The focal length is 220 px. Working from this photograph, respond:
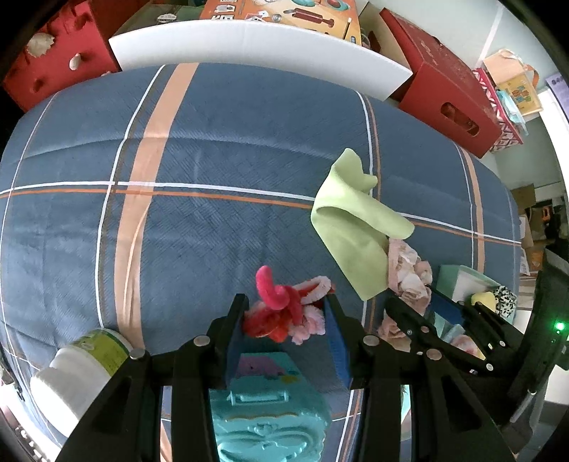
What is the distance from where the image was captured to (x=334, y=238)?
17.5cm

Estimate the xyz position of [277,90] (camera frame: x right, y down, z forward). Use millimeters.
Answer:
(-6, -156, 181)

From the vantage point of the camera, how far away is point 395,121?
0.700 feet

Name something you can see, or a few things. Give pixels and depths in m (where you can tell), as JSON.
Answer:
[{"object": "red-and-pink plush toy", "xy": [281, 309], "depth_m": 0.100}, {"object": "blue plaid cloth", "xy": [221, 149], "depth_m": 0.164}, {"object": "teal case", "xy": [267, 416], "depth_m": 0.080}, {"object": "white jar", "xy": [78, 373]}]

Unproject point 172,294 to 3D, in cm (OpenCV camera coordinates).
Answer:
(-8.5, 3.8, 14.9)

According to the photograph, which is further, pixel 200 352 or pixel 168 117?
pixel 168 117

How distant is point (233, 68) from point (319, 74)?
0.370ft

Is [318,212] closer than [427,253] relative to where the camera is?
Yes

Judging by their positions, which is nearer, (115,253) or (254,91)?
(115,253)

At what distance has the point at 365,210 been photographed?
0.470 feet

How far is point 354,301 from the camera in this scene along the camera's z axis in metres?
0.180

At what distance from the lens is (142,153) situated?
14.7 centimetres

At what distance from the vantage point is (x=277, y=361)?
142mm

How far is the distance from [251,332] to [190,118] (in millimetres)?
180

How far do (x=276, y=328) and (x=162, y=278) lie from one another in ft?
0.330

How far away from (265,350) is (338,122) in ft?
0.732

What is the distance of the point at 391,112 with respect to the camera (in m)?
0.214

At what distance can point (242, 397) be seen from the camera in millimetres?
85
